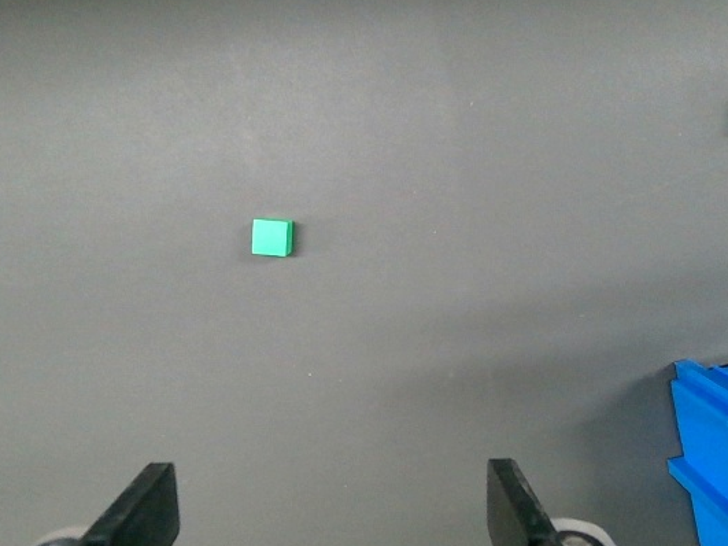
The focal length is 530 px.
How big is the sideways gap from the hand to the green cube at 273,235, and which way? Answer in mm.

Left by 87 mm.

